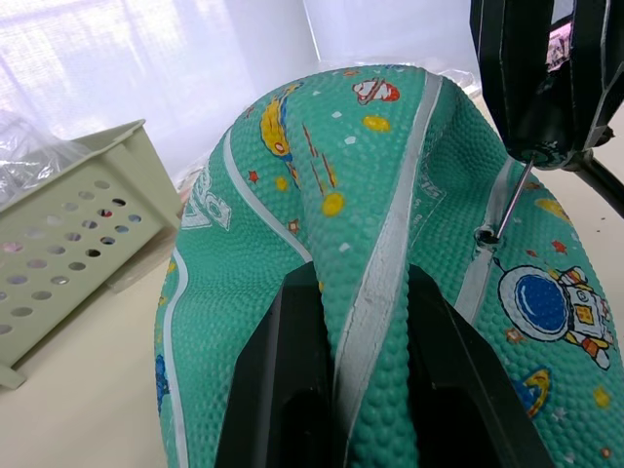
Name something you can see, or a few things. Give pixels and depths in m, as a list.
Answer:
- ball [375,185]: 0.076 m

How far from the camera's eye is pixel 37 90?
542 millimetres

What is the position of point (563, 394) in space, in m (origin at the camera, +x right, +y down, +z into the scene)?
(0.057, 0.036, 0.086)

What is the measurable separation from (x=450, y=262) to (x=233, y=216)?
7.1 centimetres

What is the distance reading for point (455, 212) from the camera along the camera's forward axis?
11.6 centimetres

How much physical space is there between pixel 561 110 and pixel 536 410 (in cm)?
7.5

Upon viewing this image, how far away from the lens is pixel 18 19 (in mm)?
520

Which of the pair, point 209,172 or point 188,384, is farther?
point 209,172

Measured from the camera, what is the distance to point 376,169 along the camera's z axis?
0.258 feet

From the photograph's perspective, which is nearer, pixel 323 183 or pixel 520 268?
pixel 323 183

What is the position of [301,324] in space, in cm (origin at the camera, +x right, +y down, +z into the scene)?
(-0.2, 1.5, 6.3)

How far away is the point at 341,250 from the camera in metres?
0.069

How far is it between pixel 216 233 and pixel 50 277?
0.866 ft

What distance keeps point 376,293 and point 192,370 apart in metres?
0.065

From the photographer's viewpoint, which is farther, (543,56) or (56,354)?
(56,354)

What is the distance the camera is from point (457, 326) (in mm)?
62

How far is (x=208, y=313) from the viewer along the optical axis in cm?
11.7

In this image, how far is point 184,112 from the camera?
0.716 metres
